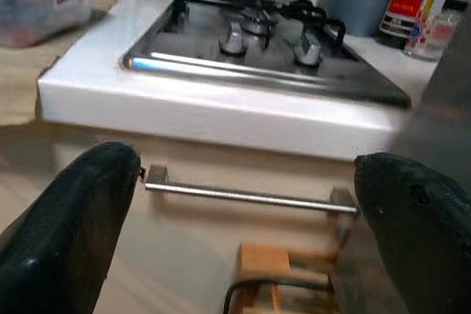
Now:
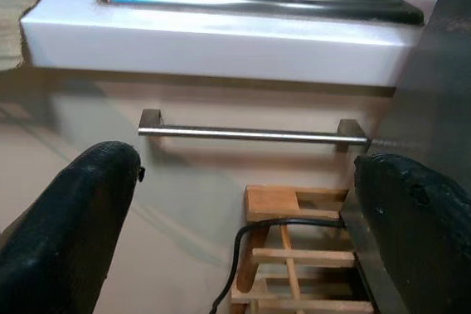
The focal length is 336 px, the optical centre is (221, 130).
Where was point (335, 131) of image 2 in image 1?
[327, 198]
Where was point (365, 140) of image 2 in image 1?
[355, 210]
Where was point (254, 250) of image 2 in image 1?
[244, 309]
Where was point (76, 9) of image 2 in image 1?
[101, 73]
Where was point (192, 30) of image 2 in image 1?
[204, 102]
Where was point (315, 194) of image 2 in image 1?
[306, 255]
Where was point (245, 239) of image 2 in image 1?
[235, 297]
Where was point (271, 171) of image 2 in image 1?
[265, 231]
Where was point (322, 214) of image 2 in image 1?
[312, 277]
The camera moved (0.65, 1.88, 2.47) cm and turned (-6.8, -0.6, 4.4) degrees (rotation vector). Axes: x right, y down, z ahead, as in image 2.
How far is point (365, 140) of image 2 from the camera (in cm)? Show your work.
Same point in image 1: (355, 210)
Lens distortion: small
Corrected for the turn = (355, 210) rotated by (6.8, 0.6, -4.4) degrees = (361, 159)
Parallax in y = 159 - 140 = 19 px
Pixels from centre = 159 - 130 = 29 px
Depth = (focal length * move down - pixels from centre * move ahead) / parallax = (336 * 1.88 - 29 * 2.47) / 19 = (631.68 - 71.63) / 19 = 560.05 / 19 = 29.5 cm
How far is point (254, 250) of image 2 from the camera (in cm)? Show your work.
Same point in image 1: (244, 309)
Lens distortion: small
Corrected for the turn = (244, 309) rotated by (6.8, 0.6, -4.4) degrees = (258, 259)
Parallax in y = 259 - 250 = 9 px, too small to triangulate
Estimated depth: about 28.8 cm
